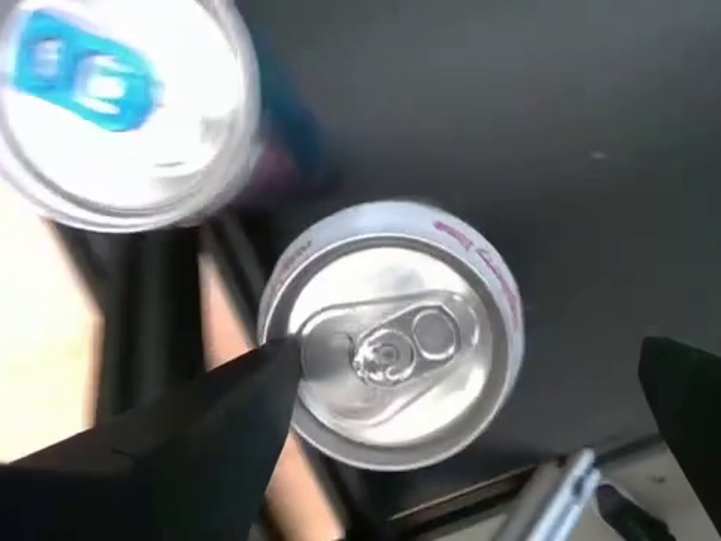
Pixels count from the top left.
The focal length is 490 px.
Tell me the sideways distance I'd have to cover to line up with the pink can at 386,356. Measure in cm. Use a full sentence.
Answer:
Compared with the fingertips, the pink can at 386,356 sits off to the side by 1.8 cm to the left.
